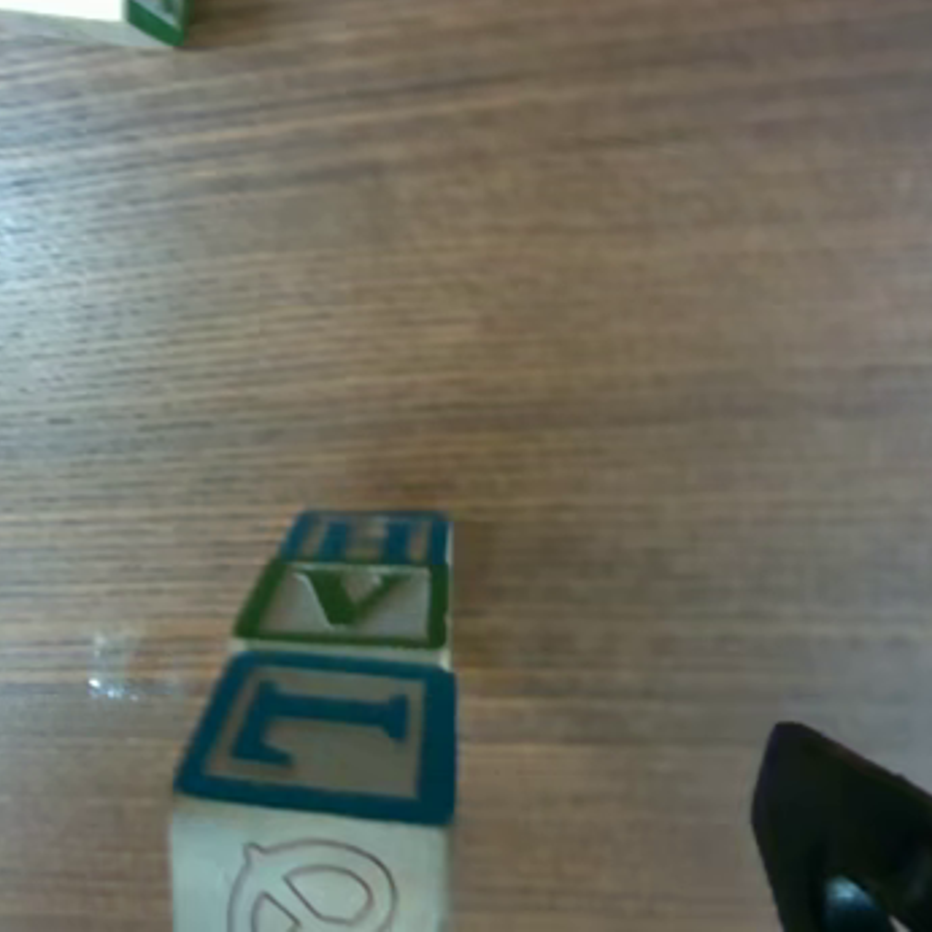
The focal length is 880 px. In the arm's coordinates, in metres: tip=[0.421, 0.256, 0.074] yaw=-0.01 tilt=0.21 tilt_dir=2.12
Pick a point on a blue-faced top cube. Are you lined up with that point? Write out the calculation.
Blue-faced top cube: pixel (336, 536)
Where the gripper would land: (335, 764)
Gap right in the image ≈ -0.008 m
Gap up in the image ≈ 0.003 m
Image right, in the arm's axes = (cos(yaw), sin(yaw)) = (cos(-0.01), sin(-0.01)) = (1.000, -0.010)
Image up, in the arm's axes = (-sin(yaw), cos(yaw)) = (0.010, 1.000)
Move = gap right × image right + gap up × image up = -0.008 × (1.000, -0.010) + 0.003 × (0.010, 1.000) = (-0.008, 0.003) m
Target = tip + move = (0.421, 0.256) + (-0.008, 0.003) = (0.413, 0.259) m
Distance to move = √((-0.008)² + 0.003²) = 0.009 m
Lined up (within 0.02 m)? 0.009 < 0.02, so yes
